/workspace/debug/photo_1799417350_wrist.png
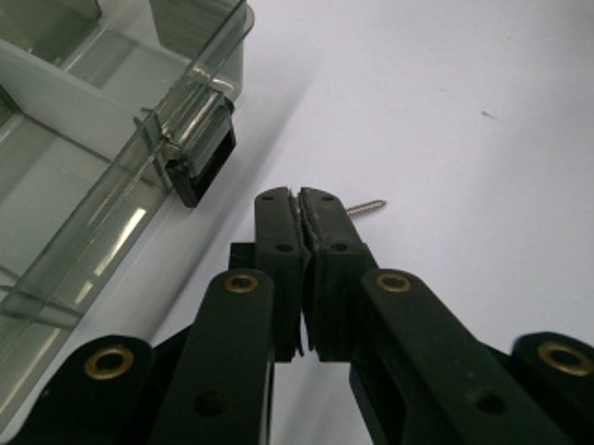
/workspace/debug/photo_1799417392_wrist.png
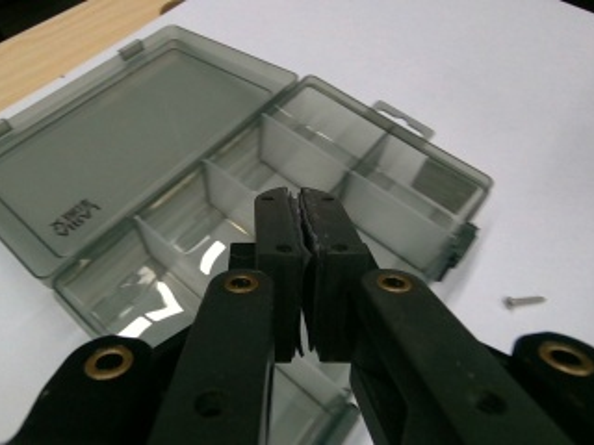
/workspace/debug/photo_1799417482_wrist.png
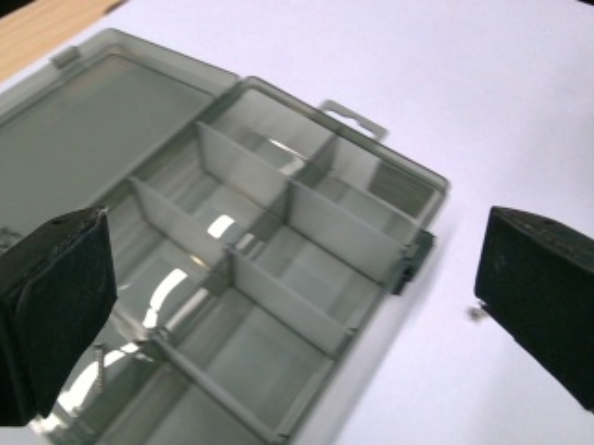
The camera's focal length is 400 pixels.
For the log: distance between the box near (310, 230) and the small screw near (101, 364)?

~12.5 cm

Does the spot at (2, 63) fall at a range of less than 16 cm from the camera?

no

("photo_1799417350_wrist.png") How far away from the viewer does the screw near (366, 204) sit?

~13.8 cm

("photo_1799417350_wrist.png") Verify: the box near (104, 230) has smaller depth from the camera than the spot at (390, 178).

yes

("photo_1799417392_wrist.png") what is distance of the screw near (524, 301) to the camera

~24.2 cm

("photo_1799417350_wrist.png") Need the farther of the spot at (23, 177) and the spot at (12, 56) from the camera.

the spot at (23, 177)

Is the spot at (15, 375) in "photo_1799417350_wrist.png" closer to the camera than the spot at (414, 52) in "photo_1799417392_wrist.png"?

yes

